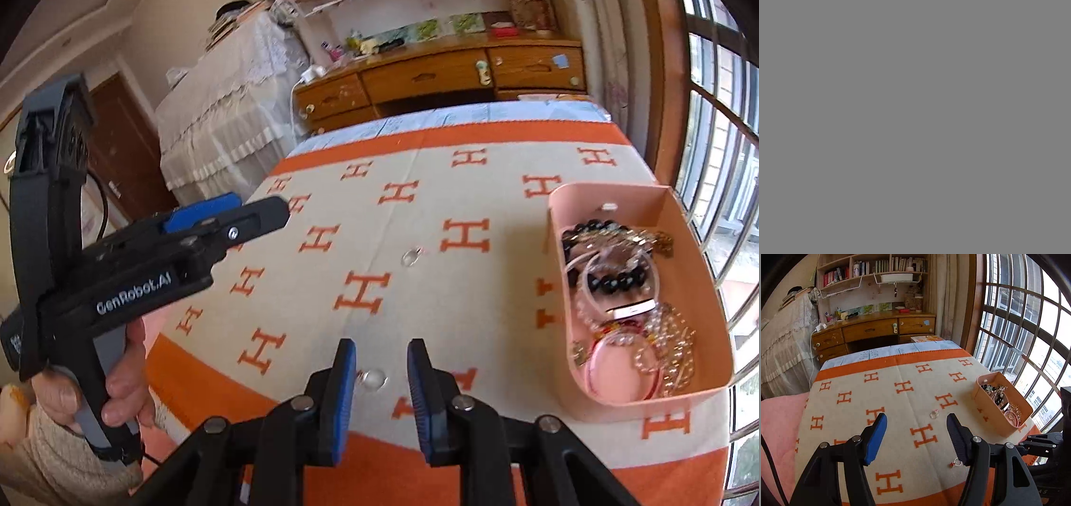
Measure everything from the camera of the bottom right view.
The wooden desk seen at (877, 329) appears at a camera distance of 90.5cm.
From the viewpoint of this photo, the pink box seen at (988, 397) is 24.0cm away.
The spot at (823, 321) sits 88.2cm from the camera.
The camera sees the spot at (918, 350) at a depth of 49.7cm.
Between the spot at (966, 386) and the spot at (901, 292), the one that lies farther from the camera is the spot at (901, 292).
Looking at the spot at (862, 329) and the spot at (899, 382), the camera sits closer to the spot at (899, 382).
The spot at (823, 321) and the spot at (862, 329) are 60.3cm apart.
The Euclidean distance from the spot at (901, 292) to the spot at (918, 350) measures 115.5cm.
